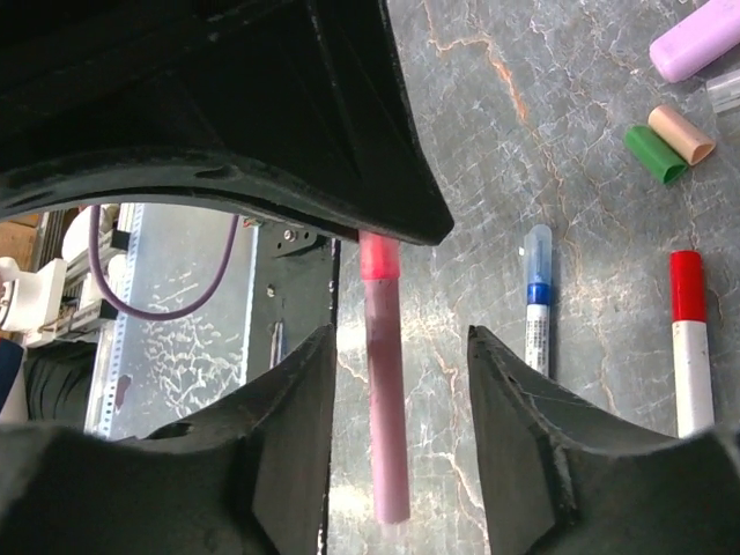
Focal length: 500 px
Which has more distance from the camera: the point at (608, 217) or the point at (431, 208)?
Answer: the point at (608, 217)
Estimate depth: the point at (715, 83).
Answer: 20.5 cm
In this picture, how far from the camera is the point at (519, 127)?
Answer: 28.9 cm
Work out how far the point at (495, 352) is from the camera's viewpoint.
Answer: 11.4 cm
How far does the camera sit from the point at (378, 356)?
Answer: 15.1 cm
In the actual world, the point at (378, 356) is how far from the point at (561, 352)?
Answer: 13.2 cm
How far does the point at (561, 352) lie from the point of view of this shot?
Answer: 24.3 cm
